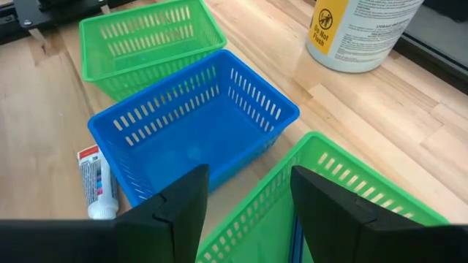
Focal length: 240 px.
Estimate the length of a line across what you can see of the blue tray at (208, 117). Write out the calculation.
Physical span ≈ 15.3 cm
Edge pixels: (115, 173), (274, 87)
Apparent span = √((274 - 115)² + (173 - 87)²) = 181 px
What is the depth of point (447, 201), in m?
0.218
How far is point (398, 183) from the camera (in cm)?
22.9
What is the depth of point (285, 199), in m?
0.218
